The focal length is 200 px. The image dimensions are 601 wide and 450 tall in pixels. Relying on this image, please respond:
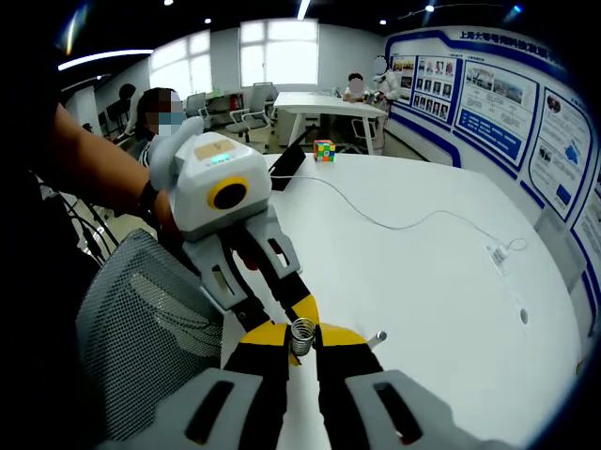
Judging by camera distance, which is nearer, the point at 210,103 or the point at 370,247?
the point at 370,247

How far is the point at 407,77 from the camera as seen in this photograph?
7.972ft

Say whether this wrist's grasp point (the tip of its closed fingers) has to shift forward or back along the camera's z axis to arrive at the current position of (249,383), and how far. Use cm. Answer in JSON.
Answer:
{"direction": "back", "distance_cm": 7.9}

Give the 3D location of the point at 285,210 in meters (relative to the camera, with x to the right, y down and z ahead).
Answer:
(-0.039, -0.044, 0.415)

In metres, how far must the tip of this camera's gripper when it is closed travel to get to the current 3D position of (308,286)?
0.16

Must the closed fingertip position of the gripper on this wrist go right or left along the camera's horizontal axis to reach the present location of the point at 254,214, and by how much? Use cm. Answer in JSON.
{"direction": "left", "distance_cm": 4.3}

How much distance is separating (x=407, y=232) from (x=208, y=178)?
386 millimetres

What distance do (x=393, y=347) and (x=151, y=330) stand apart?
0.30 metres

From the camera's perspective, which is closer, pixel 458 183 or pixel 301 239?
pixel 301 239

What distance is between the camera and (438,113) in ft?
6.74

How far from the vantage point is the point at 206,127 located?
3.46m

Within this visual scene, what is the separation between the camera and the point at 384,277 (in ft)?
0.98

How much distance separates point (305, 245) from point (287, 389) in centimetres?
23.4

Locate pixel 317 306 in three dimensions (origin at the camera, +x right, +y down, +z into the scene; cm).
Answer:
(1.9, 10.5, 26.3)

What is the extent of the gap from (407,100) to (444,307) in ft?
12.84

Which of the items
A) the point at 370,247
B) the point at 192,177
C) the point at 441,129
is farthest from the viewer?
the point at 441,129

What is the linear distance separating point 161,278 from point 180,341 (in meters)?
0.09

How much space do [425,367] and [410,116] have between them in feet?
12.62

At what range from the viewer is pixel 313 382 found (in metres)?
0.18

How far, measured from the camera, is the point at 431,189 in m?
0.52

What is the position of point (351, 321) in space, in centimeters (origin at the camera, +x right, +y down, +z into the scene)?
(6.5, 12.2, 24.5)

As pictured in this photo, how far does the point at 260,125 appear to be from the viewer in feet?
7.34

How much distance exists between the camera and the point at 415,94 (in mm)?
2405

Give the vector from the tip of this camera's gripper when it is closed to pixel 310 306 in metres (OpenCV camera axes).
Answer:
(0.001, -0.003, 0.023)

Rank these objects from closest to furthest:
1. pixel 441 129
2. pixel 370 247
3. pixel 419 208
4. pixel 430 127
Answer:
pixel 370 247, pixel 419 208, pixel 441 129, pixel 430 127

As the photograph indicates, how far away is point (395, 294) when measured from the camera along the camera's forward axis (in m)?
0.27

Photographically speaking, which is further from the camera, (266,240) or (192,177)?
(266,240)
